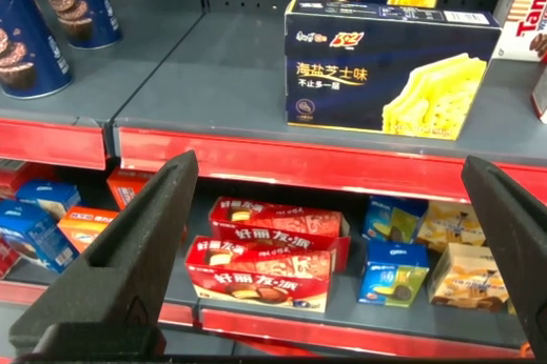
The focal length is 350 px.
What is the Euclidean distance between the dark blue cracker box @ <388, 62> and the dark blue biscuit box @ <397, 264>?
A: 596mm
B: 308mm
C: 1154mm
B
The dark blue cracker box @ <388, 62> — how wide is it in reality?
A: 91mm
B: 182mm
A
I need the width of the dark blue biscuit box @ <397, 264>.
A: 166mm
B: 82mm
B
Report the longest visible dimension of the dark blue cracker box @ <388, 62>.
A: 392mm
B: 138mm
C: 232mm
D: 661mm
B
